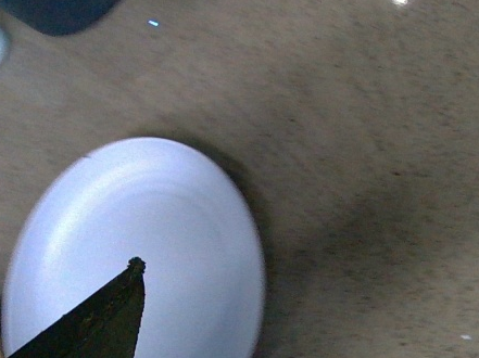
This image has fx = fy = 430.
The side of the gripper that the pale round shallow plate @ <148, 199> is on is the left.
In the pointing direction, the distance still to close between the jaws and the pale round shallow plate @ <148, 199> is 208 millimeters.
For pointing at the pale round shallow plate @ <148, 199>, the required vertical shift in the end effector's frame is down.
